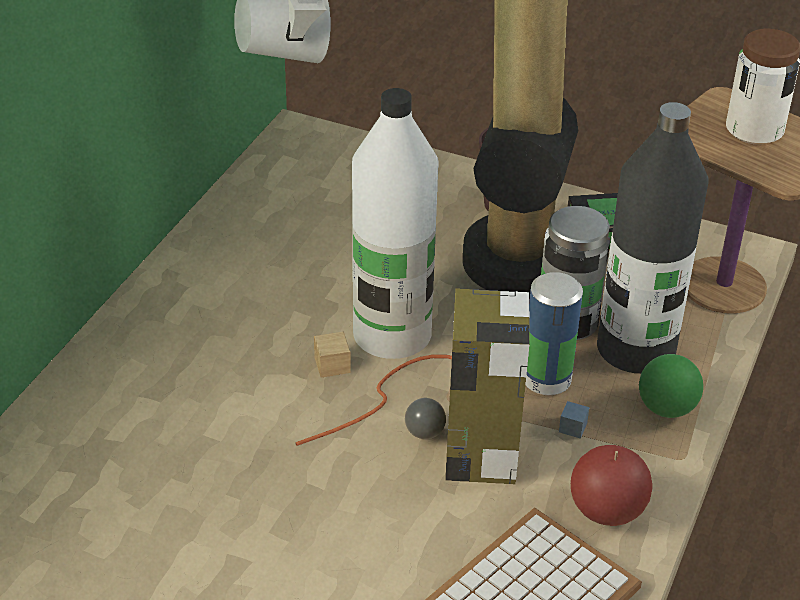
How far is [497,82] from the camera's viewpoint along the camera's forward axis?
1554 millimetres

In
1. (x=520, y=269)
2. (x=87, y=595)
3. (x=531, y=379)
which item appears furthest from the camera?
(x=520, y=269)

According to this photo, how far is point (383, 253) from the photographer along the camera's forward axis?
4.956 ft

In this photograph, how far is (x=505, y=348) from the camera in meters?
1.348

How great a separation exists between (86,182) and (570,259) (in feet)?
1.713

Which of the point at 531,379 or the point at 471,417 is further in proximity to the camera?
the point at 531,379

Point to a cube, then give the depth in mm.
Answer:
(573, 419), 1505 mm

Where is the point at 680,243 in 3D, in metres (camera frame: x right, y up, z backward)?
(0.284, 0.057, -1.480)

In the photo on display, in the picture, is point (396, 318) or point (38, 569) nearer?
point (38, 569)

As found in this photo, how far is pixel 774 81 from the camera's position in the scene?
1.504 m

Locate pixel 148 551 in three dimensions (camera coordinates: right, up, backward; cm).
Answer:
(-24.0, -24.0, -139.5)

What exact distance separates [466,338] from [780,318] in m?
1.489

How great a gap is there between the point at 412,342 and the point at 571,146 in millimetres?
280

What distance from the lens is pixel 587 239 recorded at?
1539 mm

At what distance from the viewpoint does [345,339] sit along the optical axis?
1579mm

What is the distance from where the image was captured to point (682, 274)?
1.514m

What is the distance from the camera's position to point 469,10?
11.595ft

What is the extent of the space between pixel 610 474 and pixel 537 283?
222 mm
